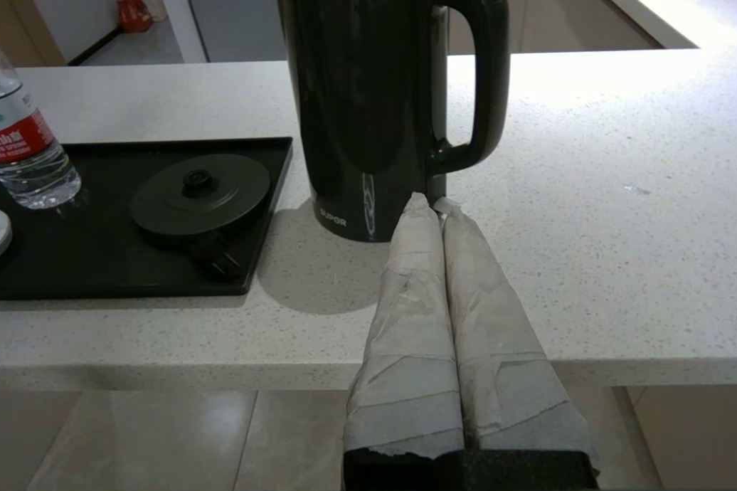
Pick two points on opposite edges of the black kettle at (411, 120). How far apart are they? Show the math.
Real size ≈ 16.4 cm
Edge pixels: (299, 120), (504, 120)
Size in the image = 504 - 299 = 205 px
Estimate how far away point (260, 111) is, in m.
0.608
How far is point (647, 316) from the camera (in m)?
0.361
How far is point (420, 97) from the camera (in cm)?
34.5
